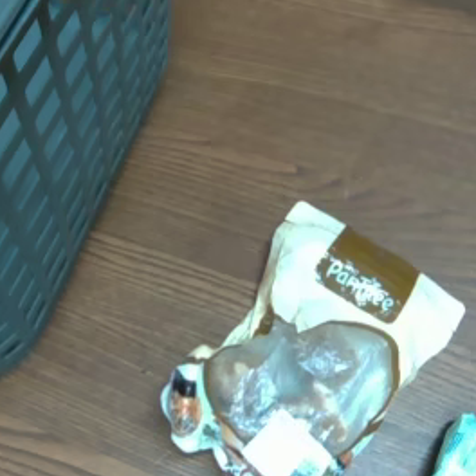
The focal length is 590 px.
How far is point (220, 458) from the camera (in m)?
0.38
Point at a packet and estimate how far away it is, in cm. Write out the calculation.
Pixel: (273, 399)
Edges: (231, 332), (374, 429)
Apparent size = sqrt((374 - 231)**2 + (429 - 332)**2) = 173 px
Real size ~ 12.2 cm
Distance from the camera = focal length * real size / apparent size = 590 * 12.2 / 173 = 41.6 cm
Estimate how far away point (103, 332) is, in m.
0.45
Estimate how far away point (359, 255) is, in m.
0.45
